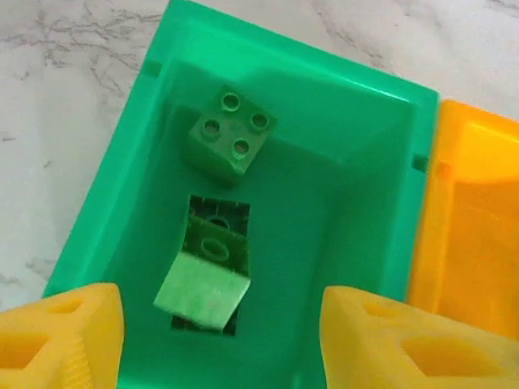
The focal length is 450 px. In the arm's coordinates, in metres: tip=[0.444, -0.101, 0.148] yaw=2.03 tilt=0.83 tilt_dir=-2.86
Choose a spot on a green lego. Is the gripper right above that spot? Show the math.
Green lego: at (231, 132)
Where the gripper would land: (185, 307)
Offset right in the image ≈ 0.021 m
Offset up in the image ≈ 0.078 m
Image right, in the arm's axes = (cos(yaw), sin(yaw)) = (cos(2.03), sin(2.03)) = (-0.443, 0.896)
Image up, in the arm's axes = (-sin(yaw), cos(yaw)) = (-0.896, -0.443)
Move = offset right × image right + offset up × image up = 0.021 × (-0.443, 0.896) + 0.078 × (-0.896, -0.443) = (-0.079, -0.016) m
Goal = tip + move = (0.444, -0.101) + (-0.079, -0.016) = (0.365, -0.117) m
Distance to move = √((-0.079)² + (-0.016)²) = 0.081 m
Lined up (within 0.02 m)? 0.081 ≥ 0.02, so no
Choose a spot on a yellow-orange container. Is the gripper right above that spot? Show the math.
Yellow-orange container: at (501, 267)
Where the gripper would land: (185, 307)
Offset right in the image ≈ 0.183 m
Offset up in the image ≈ 0.022 m
Image right, in the arm's axes = (cos(yaw), sin(yaw)) = (cos(2.03), sin(2.03)) = (-0.443, 0.896)
Image up, in the arm's axes = (-sin(yaw), cos(yaw)) = (-0.896, -0.443)
Move = offset right × image right + offset up × image up = 0.183 × (-0.443, 0.896) + 0.022 × (-0.896, -0.443) = (-0.101, 0.154) m
Goal = tip + move = (0.444, -0.101) + (-0.101, 0.154) = (0.343, 0.053) m
Distance to move = √((-0.101)² + 0.154²) = 0.184 m
Lined up (within 0.02 m)? 0.184 ≥ 0.02, so no
